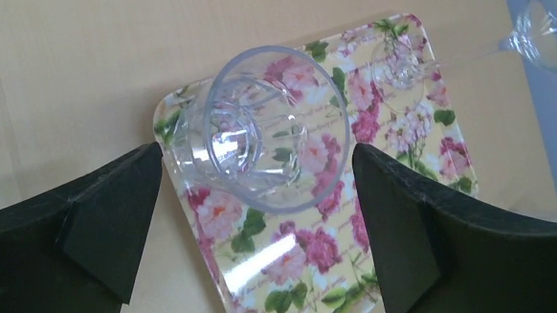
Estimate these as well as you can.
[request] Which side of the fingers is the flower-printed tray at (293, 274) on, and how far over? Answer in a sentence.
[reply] The left/right displacement of the flower-printed tray at (293, 274) relative to the tool tip is 22 millimeters to the right.
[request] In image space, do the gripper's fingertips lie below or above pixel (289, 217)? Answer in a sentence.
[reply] In the camera image, the gripper's fingertips are above pixel (289, 217).
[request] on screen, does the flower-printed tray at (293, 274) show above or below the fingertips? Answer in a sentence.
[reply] The flower-printed tray at (293, 274) appears below the fingertips in the photo.
